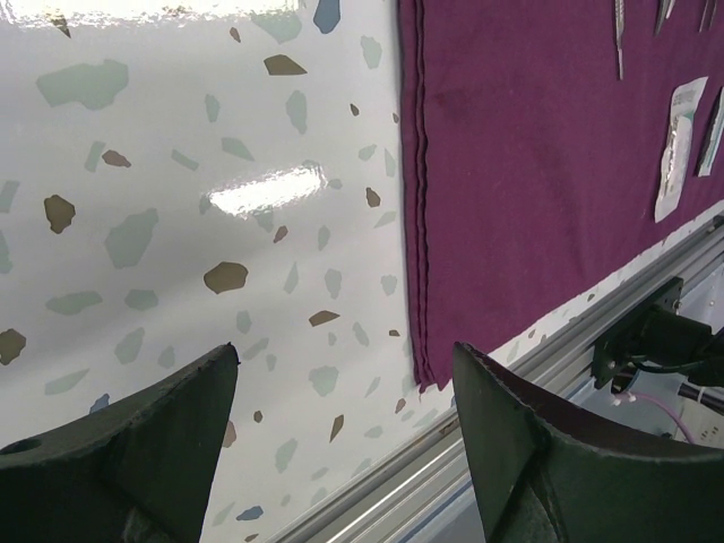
Farther one, the point at 350,35 or the point at 78,251?
1: the point at 78,251 2: the point at 350,35
2: the point at 350,35

What is the range offset of the point at 270,171 behind the point at 53,31?
1: 12.4 cm 2: 5.6 cm
2: 5.6 cm

Tell me the depth offset from the point at 501,526 to the point at 683,283.
1: 85.6 cm 2: 49.3 cm
2: 49.3 cm

Tell me if the point at 58,79 is beyond 6 cm from the camera.
1: Yes 2: No
1: Yes

In the actual world, the point at 78,251 is how far from the point at 683,283?
1: 7.9 cm 2: 33.4 cm 3: 68.7 cm 4: 16.2 cm
3: 68.7 cm

How far would I have to move to get from the point at 501,526 to the point at 58,79 in a straight line?
1: 17.5 cm 2: 8.7 cm
1: 17.5 cm

